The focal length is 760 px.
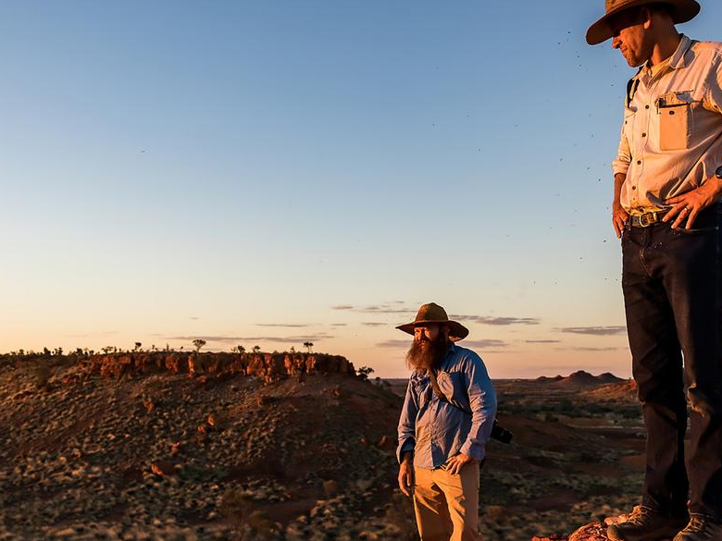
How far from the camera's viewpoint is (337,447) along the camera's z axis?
70.1 ft

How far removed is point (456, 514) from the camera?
528cm

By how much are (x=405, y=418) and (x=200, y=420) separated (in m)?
18.5

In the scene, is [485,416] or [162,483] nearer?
[485,416]

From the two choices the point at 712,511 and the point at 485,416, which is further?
the point at 485,416

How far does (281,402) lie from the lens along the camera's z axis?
79.1 ft

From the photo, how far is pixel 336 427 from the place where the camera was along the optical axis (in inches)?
893

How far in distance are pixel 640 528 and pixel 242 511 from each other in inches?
504

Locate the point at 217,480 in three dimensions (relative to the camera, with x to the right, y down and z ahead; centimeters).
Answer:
(-359, 528, 1918)

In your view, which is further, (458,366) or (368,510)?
(368,510)

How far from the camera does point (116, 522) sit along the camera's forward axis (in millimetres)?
16000

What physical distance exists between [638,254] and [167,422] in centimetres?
2072

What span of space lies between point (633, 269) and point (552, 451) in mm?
23508

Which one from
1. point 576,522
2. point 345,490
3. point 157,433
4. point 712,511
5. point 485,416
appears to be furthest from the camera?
point 157,433

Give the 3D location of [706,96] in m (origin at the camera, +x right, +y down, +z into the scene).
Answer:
(1.85, -0.93, 3.94)

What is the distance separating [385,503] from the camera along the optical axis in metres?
17.5

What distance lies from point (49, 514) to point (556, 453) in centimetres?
1654

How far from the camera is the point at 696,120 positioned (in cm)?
401

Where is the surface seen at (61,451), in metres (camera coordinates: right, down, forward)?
(-8.26, 5.03, 21.48)

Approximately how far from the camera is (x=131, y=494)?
18157 mm

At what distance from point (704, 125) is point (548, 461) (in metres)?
21.4

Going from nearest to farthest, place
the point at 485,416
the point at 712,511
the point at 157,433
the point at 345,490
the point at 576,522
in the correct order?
the point at 712,511 < the point at 485,416 < the point at 576,522 < the point at 345,490 < the point at 157,433

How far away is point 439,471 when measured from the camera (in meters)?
5.34
